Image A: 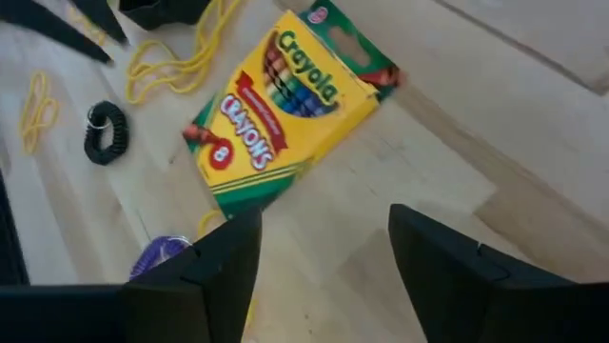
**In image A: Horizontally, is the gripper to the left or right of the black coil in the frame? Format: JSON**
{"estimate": "right"}

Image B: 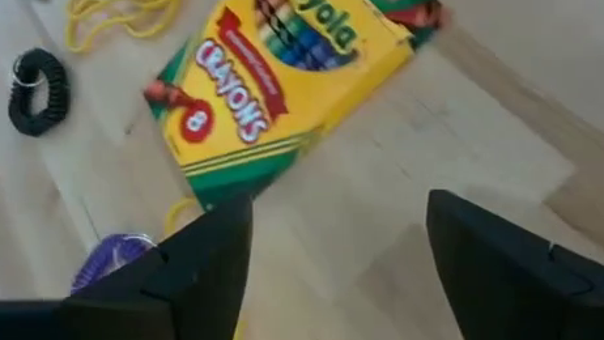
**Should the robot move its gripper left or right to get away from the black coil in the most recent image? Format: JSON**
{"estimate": "right"}

